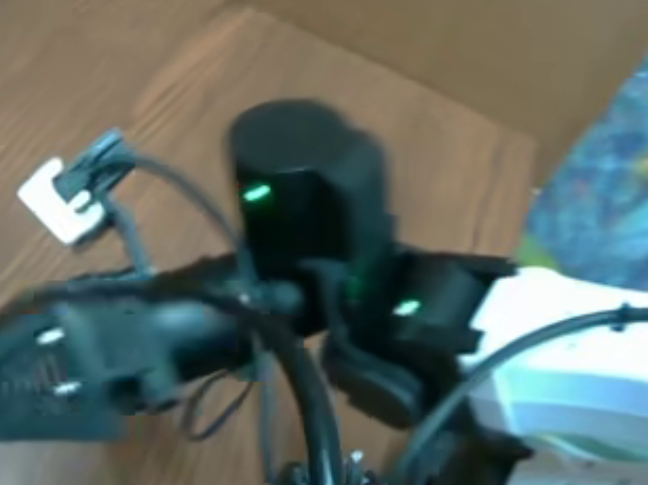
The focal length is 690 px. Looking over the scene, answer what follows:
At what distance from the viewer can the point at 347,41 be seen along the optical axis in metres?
0.854

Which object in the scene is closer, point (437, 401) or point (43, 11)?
point (437, 401)

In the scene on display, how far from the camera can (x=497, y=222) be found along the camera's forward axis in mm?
760

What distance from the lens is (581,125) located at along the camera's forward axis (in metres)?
0.836

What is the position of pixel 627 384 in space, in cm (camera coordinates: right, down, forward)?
(11.7, 5.5, 25.9)

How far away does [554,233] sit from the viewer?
100.9 cm

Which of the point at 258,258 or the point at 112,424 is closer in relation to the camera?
the point at 112,424

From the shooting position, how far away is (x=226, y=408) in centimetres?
55.2

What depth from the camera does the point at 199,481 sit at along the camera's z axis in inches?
20.18

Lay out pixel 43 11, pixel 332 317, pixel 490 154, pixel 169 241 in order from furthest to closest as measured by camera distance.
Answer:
pixel 490 154 → pixel 43 11 → pixel 169 241 → pixel 332 317

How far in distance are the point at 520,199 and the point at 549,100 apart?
13.4 centimetres

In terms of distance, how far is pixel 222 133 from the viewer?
2.370 feet

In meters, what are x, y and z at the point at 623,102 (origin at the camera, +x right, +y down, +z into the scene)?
(0.363, -0.170, 0.824)

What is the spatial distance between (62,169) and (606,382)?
0.263 meters

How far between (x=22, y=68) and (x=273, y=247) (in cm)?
50.0

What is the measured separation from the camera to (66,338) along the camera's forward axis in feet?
0.905

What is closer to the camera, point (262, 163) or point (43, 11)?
point (262, 163)

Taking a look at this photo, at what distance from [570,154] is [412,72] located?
0.241 meters

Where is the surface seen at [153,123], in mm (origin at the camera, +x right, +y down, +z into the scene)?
(-173, -121, 702)

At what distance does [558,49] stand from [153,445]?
23.77 inches

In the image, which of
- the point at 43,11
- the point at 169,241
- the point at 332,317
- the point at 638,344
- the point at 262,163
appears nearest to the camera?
the point at 638,344

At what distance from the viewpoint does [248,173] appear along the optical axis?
0.298 metres

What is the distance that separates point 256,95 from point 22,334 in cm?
53.2
